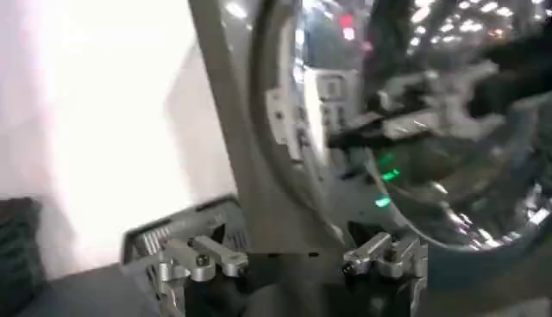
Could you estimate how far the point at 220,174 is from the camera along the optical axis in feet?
2.017
